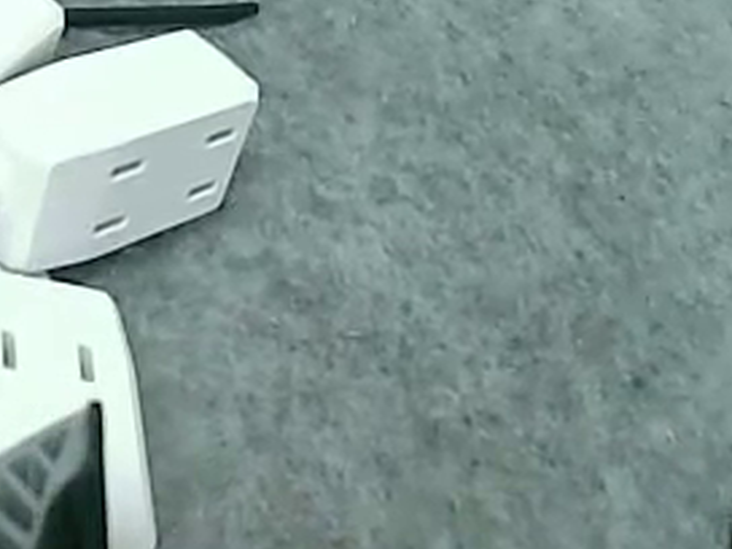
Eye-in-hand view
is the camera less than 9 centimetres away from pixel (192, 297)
No.

